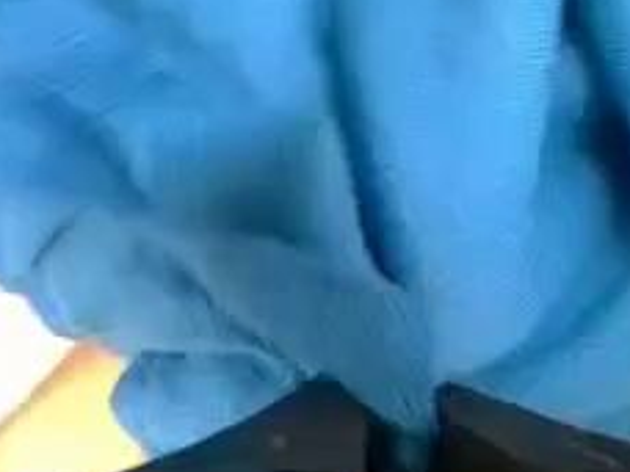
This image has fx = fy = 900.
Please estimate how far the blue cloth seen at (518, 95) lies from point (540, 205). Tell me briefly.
Straight line: 14 millimeters.

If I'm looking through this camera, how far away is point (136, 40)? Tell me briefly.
124 millimeters, roughly.

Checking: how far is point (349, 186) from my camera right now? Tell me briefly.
111 millimeters from the camera.

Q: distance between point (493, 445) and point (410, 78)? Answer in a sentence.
That's roughly 54 millimeters.

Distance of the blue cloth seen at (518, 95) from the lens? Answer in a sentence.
I'd say 110 millimeters.

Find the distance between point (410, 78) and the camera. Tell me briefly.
About 112 millimeters.

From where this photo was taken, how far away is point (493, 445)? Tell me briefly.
About 72 millimeters.

